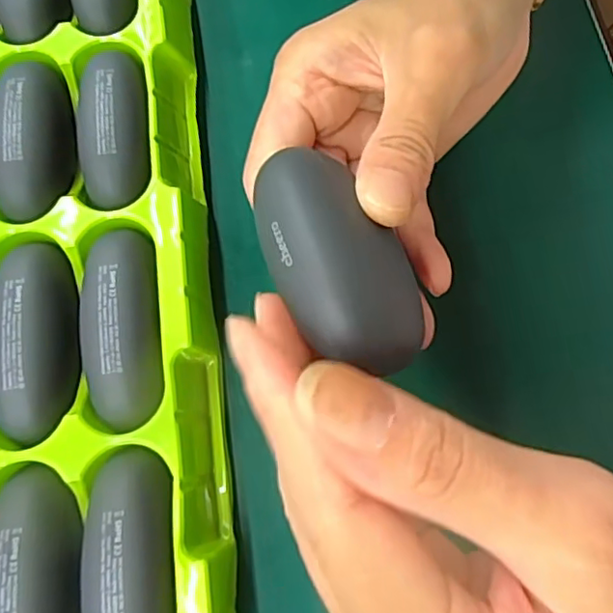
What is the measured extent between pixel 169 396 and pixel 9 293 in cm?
6.3

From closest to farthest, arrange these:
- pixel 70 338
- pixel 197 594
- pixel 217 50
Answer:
pixel 197 594 < pixel 70 338 < pixel 217 50

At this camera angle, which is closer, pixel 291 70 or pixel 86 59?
pixel 291 70

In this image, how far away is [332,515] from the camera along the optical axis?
4.69 inches

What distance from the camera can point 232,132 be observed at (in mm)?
244

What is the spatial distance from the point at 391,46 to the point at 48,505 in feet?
0.570

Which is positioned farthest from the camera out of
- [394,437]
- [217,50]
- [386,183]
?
[217,50]

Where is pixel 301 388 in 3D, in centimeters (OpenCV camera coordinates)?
(-0.1, 1.5, 11.4)

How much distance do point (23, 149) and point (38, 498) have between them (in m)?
0.115

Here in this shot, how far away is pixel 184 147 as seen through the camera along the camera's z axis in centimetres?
23.4

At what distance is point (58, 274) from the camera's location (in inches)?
7.93

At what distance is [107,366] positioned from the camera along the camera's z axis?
0.622 feet

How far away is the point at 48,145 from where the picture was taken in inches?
8.28

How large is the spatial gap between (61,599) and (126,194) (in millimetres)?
126

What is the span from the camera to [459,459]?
11.8 centimetres

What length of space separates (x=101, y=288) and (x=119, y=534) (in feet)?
0.240

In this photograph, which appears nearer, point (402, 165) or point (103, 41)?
point (402, 165)

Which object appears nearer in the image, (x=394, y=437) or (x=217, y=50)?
(x=394, y=437)

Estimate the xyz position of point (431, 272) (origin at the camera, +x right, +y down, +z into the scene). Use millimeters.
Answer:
(39, -11, 184)

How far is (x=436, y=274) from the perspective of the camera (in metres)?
0.184

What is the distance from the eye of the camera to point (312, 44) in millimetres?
179

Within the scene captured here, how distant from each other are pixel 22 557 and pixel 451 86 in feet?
0.597

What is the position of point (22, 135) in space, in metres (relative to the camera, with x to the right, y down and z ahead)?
(-0.100, -0.061, 0.202)
